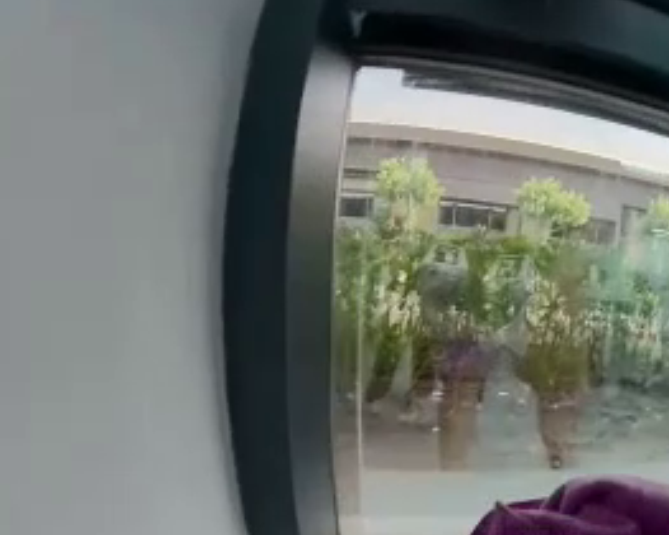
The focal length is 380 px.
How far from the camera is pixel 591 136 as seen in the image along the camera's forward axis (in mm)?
354

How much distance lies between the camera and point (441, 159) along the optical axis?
39.5cm

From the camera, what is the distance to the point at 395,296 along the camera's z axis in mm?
402

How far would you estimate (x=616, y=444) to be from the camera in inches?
13.00

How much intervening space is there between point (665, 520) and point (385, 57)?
1.393ft

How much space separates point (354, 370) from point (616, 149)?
377 millimetres

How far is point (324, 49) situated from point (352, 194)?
0.498 feet

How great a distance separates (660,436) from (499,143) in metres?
0.40

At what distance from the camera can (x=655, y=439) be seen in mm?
316

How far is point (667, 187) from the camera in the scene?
0.33 m

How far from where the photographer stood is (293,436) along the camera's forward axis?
0.910 ft

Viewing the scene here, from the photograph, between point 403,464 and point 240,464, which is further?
point 403,464

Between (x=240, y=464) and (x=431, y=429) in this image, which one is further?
(x=431, y=429)

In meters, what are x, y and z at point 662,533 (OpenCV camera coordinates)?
(0.102, 0.090, 0.075)

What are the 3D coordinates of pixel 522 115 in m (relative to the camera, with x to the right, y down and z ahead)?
(0.181, -0.169, 0.373)

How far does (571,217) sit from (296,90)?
0.944 ft

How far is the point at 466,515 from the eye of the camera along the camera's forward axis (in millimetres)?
374

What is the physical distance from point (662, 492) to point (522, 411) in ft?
0.99

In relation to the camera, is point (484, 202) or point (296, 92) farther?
point (484, 202)

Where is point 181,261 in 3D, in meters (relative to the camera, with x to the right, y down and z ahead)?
(-0.088, -0.005, 0.244)

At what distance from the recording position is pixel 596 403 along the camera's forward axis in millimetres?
341
